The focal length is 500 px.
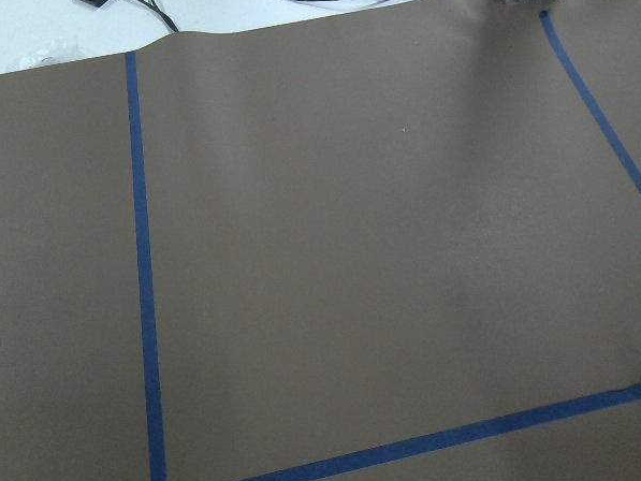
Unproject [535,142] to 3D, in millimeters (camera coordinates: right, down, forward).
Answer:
(183, -84, 423)

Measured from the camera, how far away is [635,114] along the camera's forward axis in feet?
1.42

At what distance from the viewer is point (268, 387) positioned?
33.9 centimetres

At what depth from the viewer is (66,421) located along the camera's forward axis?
0.33 meters

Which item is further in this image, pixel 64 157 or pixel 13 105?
pixel 13 105

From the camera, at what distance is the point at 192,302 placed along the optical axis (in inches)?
14.51

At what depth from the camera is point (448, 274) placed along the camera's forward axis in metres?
0.37

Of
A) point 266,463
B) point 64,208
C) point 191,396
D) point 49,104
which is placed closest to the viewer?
point 266,463

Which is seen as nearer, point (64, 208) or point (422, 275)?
point (422, 275)

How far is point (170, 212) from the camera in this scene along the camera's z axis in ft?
1.33

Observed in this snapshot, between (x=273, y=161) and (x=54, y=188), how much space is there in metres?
0.18

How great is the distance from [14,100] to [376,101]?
0.33 meters

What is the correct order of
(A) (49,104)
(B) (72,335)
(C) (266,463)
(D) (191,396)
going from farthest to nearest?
1. (A) (49,104)
2. (B) (72,335)
3. (D) (191,396)
4. (C) (266,463)

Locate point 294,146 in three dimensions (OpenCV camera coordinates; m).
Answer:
(-0.022, -0.081, 0.429)

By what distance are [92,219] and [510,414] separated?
0.34 metres

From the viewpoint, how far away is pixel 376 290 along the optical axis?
0.37 m

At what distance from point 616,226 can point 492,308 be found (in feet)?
0.41

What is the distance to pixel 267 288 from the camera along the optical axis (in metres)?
0.37

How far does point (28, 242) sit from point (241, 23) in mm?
408

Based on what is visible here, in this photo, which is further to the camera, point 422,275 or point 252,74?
point 252,74

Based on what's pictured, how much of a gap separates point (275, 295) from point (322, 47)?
25.5 cm

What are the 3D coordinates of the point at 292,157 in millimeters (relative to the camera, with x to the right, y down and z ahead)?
(-24, -71, 425)

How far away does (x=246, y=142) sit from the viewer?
433 mm
